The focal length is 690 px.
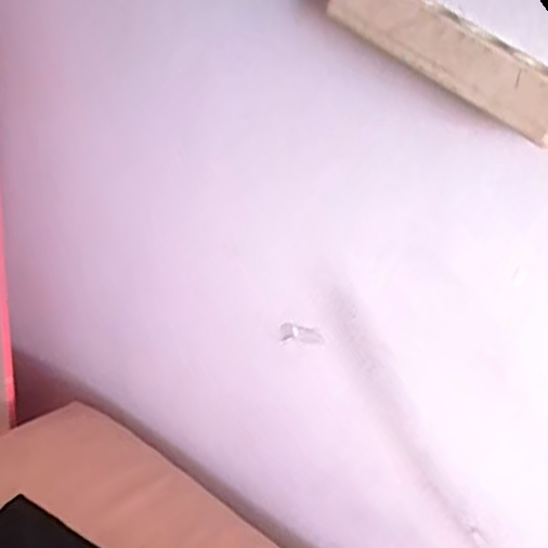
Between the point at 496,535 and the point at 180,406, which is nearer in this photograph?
the point at 496,535

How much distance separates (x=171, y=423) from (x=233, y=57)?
663mm

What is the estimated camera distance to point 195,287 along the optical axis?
1133mm

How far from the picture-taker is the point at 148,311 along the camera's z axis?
1162mm

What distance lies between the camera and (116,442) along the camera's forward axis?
35.41 inches

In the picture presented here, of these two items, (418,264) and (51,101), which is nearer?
(418,264)

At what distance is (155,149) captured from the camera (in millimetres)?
914

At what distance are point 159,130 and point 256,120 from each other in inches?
6.14

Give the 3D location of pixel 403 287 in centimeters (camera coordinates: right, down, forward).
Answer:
(11.6, 1.2, 62.5)

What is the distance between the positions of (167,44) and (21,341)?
2.001 feet

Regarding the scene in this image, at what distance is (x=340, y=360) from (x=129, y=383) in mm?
612

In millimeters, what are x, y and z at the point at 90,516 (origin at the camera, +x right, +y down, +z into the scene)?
(-211, 277, 788)

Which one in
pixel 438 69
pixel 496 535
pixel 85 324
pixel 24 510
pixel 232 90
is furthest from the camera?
pixel 85 324

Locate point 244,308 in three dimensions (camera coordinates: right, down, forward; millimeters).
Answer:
(-51, 58, 1174)

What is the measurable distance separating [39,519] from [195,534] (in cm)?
17.4

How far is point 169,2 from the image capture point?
2.434ft

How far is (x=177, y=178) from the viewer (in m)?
0.973

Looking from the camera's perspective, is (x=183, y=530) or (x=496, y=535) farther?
(x=183, y=530)

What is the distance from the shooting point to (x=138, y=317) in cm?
117.3

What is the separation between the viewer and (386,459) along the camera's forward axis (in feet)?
2.345

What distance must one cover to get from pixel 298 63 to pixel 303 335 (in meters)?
0.444

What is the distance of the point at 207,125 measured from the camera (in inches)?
36.86

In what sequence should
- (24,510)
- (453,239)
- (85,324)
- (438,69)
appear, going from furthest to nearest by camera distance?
1. (85,324)
2. (24,510)
3. (453,239)
4. (438,69)
